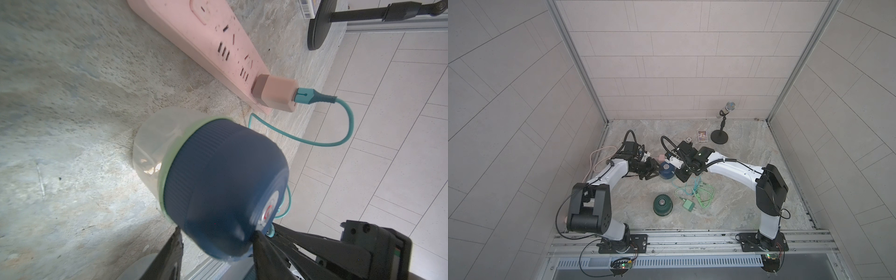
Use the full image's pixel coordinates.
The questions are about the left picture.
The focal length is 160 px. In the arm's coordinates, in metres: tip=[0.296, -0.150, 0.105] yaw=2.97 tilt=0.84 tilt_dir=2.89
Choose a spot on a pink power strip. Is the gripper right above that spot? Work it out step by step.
Pink power strip: at (217, 40)
Spot straight below the gripper: (217, 235)
Error right in the picture ~ 0.071 m
Error up in the picture ~ 0.098 m
Picture right, in the arm's axes = (cos(yaw), sin(yaw)) = (cos(2.97), sin(2.97)) = (-0.985, 0.171)
Picture up, in the arm's axes = (-sin(yaw), cos(yaw)) = (-0.171, -0.985)
Move = error right * picture right + error up * picture up = 0.071 * (-0.985, 0.171) + 0.098 * (-0.171, -0.985) = (-0.087, -0.084) m
New position = tip + move = (0.296, -0.150) + (-0.087, -0.084) = (0.209, -0.234) m
Length of the move = sqrt((-0.087)**2 + (-0.084)**2) = 0.121 m
Lined up (within 0.02 m)? 0.121 >= 0.02, so no
